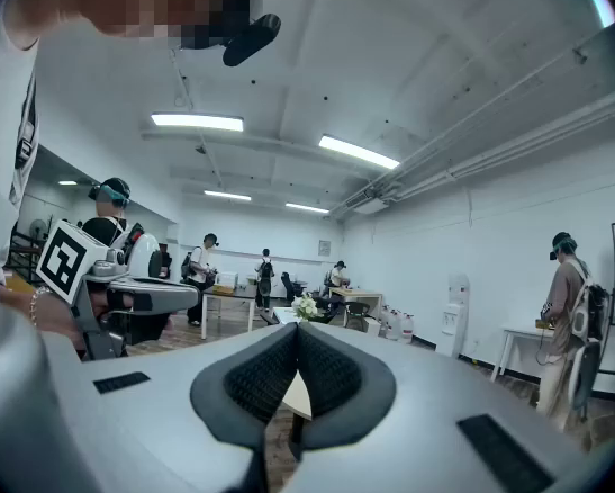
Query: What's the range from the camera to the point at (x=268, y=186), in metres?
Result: 4.649 m from the camera.
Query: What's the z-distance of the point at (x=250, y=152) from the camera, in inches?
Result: About 132.9 in.
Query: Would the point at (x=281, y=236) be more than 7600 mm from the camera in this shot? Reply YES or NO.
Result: NO
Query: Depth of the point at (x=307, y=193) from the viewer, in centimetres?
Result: Maybe 494.7 cm.
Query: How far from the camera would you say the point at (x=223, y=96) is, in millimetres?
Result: It's 1993 mm away.
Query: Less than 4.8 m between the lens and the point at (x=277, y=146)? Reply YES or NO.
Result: YES
